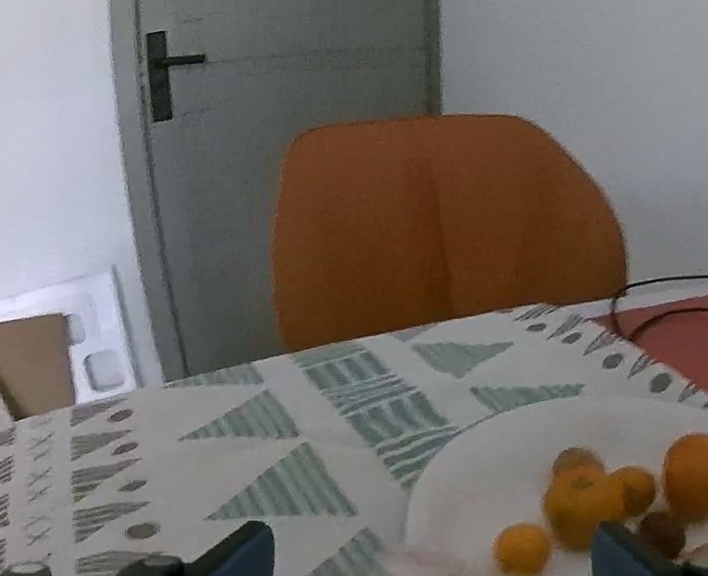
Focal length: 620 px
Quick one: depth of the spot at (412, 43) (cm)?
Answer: 162.4 cm.
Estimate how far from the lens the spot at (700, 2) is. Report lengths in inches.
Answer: That's 31.4 in.
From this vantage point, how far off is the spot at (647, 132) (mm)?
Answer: Around 982 mm.
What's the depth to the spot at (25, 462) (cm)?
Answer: It's roughly 36.1 cm from the lens.
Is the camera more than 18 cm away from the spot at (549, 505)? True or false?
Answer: True.
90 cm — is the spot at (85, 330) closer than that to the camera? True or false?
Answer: False.
